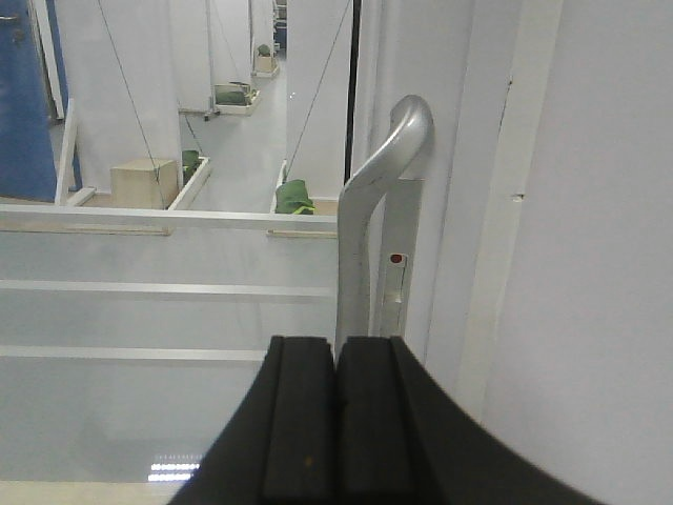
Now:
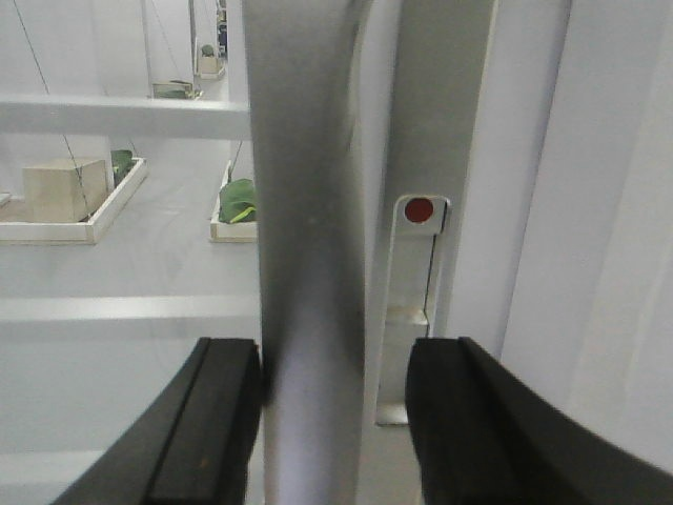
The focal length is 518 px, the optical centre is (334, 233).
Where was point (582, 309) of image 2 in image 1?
[463, 300]
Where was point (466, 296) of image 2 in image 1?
[412, 292]
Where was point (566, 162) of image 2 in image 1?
[450, 242]
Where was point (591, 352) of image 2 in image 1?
[470, 320]
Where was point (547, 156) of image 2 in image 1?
[442, 240]
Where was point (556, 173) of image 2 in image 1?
[446, 246]
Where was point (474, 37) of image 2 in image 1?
[411, 199]
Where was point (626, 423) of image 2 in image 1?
[492, 355]
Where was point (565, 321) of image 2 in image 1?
[455, 305]
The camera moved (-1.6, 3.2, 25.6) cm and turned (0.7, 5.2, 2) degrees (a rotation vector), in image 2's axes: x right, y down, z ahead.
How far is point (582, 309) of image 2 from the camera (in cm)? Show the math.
In image 1: (463, 300)
Lens distortion: small
With the camera's turn undone = (463, 300) rotated by (-0.7, -5.2, -2) degrees = (417, 301)
Disparity in x = 417 - 582 = -165 px
Pixels from centre = 417 - 334 = 83 px
Depth = (focal length * move right - pixels from centre * move ahead) / disparity = (518 * (-1.6) - 83 * 25.6) / (-165) = (-828.8 - 2124.8) / (-165) = -2953.6 / (-165) = 17.9 cm
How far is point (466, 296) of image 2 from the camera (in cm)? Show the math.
In image 1: (412, 292)
Lens distortion: small
With the camera's turn undone = (412, 292) rotated by (-0.7, -5.2, -2) degrees = (367, 296)
Disparity in x = 367 - 466 = -99 px
Pixels from centre = 367 - 334 = 33 px
Depth = (focal length * move right - pixels from centre * move ahead) / disparity = (518 * (-1.6) - 33 * 25.6) / (-99) = (-828.8 - 844.8) / (-99) = -1673.6 / (-99) = 16.9 cm
